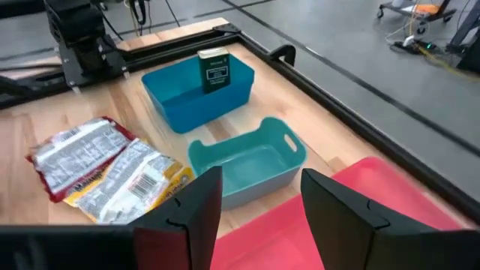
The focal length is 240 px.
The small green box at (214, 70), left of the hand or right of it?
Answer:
left
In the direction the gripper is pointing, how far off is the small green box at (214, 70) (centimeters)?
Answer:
40.3
